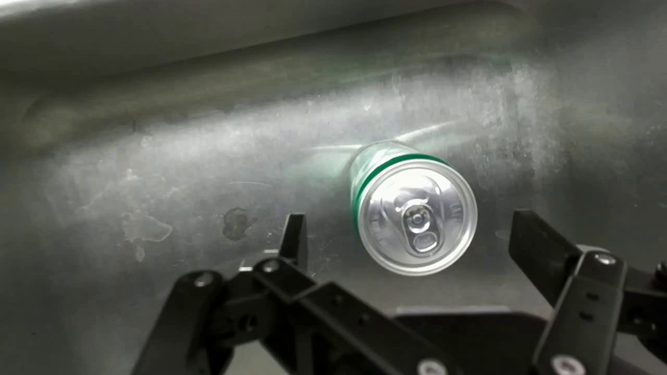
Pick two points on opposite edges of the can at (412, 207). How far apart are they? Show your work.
True size: about 5.5 cm
Opposite edges: (352, 210), (476, 205)
Size in pixels = sqrt((476 - 352)^2 + (210 - 205)^2) = 124 px
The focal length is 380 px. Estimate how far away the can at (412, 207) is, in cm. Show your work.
Depth = focal length * true size / size in pixels = 380 * 5.5 / 124 = 16.9 cm
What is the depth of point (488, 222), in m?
0.28
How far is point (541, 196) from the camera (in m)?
0.27
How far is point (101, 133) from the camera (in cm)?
26.5
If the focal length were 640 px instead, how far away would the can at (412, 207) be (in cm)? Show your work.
Depth = focal length * true size / size in pixels = 640 * 5.5 / 124 = 28.4 cm
